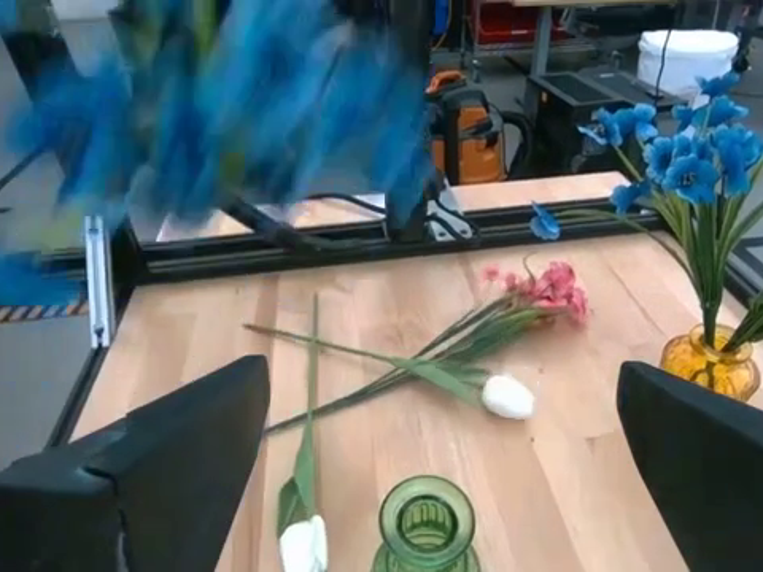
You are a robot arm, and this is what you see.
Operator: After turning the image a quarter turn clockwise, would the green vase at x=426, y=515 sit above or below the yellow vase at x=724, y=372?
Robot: above
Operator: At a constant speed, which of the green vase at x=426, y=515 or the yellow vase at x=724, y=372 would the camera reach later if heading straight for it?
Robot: the yellow vase
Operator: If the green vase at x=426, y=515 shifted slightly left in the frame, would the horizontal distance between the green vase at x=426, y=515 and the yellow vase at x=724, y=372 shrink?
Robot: no
